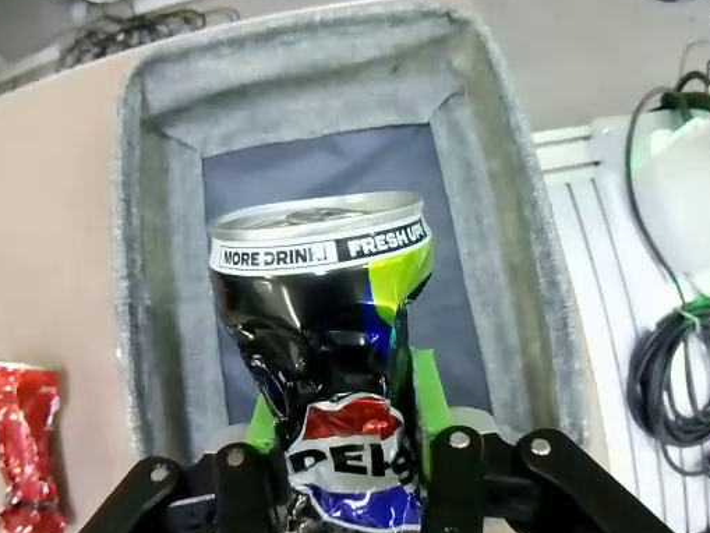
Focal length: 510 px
depth of the red can at (27, 447)
I need it in cm. Leave out the unit. 25.8
Give the depth of the point at (452, 203) relative to the camera. I need it in cm. Leave out the unit. 32.6
Tell me the distance from the camera to the dented dark blue Pepsi can at (327, 334). I need it in cm. Leave out the unit. 10.6
Estimate the camera's range to the point at (421, 106). I need it in cm. Leave out the unit. 33.4
So is the point at (78, 417) further from the camera than 10 cm, would you say? Return a boolean. true
Estimate depth: the point at (67, 511). I need it in cm. Leave out the unit. 28.4
Depth comparison between the point at (597, 163) and the point at (283, 163): which is farther? point at (597, 163)
